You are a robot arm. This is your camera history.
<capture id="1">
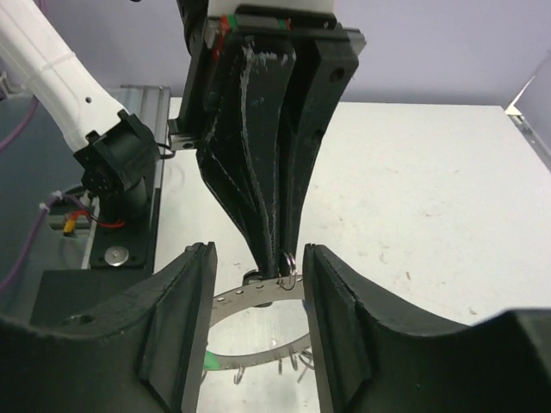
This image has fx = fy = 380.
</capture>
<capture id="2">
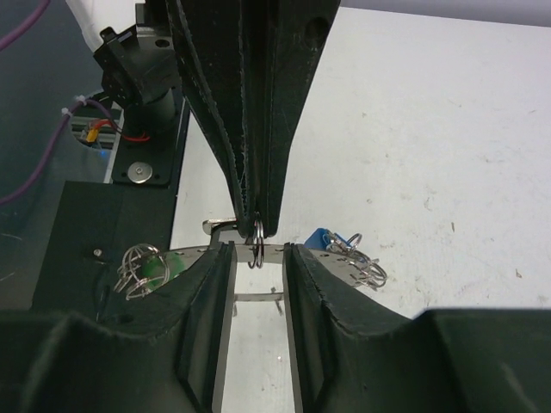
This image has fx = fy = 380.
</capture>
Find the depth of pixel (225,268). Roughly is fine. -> 12cm
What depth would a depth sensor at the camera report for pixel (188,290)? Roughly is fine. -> 9cm
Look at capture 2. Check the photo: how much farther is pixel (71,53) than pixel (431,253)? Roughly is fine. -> 7cm
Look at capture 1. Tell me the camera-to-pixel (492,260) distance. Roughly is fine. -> 56cm
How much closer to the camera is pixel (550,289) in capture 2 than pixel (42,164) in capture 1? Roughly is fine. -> 11cm
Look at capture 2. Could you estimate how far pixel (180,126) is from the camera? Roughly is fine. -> 49cm
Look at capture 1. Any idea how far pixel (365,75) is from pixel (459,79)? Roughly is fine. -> 20cm
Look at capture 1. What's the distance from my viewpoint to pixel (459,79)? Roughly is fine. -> 78cm
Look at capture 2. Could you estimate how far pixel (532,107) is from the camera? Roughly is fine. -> 58cm
